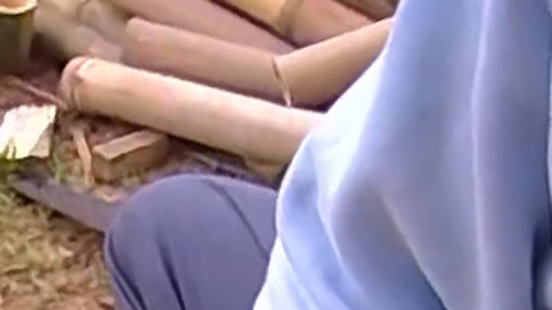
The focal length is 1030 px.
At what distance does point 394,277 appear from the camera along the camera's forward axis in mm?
393

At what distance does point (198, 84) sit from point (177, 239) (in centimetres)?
54.2

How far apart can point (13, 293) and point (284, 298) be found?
0.584 meters

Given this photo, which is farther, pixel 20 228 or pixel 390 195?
pixel 20 228

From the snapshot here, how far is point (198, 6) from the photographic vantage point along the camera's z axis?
1202 mm

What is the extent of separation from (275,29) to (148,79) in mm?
161

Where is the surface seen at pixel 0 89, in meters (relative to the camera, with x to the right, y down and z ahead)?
(-0.321, -0.075, 1.211)

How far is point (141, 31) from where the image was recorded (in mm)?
1179

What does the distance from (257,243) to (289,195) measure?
0.519 feet

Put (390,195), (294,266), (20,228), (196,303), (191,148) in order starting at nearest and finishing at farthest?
1. (390,195)
2. (294,266)
3. (196,303)
4. (20,228)
5. (191,148)

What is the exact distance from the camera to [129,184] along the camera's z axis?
112.5 cm

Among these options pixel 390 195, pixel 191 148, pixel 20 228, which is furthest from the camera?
pixel 191 148

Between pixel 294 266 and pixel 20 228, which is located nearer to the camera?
pixel 294 266

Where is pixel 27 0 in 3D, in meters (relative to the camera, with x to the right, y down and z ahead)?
(-0.297, -0.184, 1.249)

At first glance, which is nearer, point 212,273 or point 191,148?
point 212,273

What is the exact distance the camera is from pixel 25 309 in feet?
3.104

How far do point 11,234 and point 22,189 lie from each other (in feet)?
0.228

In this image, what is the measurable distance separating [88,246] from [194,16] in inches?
12.33

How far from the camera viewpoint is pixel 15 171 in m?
1.099

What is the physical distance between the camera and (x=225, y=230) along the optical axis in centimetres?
59.4

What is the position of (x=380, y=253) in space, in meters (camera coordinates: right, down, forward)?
(0.039, 0.037, 0.387)

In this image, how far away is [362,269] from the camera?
38.7 cm

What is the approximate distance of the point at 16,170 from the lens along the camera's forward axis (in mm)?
1101
